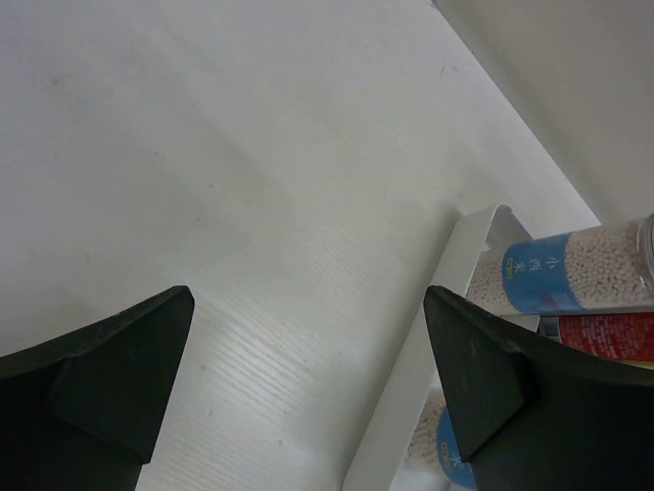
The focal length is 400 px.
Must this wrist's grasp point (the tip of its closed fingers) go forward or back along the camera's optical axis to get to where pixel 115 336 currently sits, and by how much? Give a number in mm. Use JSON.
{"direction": "back", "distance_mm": 52}

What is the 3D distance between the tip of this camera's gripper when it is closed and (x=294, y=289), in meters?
0.119

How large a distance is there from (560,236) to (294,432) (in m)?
0.237

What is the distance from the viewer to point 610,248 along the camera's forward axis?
258 mm

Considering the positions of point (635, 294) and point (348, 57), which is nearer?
point (635, 294)

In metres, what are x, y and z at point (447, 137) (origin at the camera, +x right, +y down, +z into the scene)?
(0.125, -0.111, 0.389)

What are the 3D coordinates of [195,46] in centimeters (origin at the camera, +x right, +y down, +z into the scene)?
(-8.3, -13.7, 26.5)

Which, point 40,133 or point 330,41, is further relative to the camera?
point 330,41

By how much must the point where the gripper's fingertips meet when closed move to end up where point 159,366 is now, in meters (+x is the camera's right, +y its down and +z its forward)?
(-0.045, 0.019, -0.027)

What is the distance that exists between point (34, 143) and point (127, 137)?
1.79 inches

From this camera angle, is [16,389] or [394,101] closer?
[16,389]

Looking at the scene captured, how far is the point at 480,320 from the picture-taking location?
0.342 ft

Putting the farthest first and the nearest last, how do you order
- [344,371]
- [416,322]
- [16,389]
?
[416,322] > [344,371] > [16,389]

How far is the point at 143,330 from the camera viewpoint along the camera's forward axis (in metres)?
0.112

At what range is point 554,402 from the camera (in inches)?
2.64

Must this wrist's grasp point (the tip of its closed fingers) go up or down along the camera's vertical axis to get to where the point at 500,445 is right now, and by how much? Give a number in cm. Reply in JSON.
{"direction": "down", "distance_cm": 2.7}

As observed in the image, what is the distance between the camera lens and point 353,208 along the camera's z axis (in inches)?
12.12

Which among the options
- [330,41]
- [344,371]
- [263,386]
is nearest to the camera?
[263,386]

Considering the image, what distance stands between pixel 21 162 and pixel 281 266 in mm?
152

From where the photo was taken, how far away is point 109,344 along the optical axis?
9.4cm

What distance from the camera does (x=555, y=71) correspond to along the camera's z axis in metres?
0.445

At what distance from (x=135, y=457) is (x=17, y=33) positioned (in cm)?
23.0

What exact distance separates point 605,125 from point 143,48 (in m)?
0.497

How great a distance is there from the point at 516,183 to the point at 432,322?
36.0 cm

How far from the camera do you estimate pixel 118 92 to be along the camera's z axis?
23.2cm

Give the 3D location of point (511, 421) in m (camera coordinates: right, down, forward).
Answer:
(0.040, 0.036, 0.083)

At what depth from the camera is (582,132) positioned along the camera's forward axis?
0.483 meters
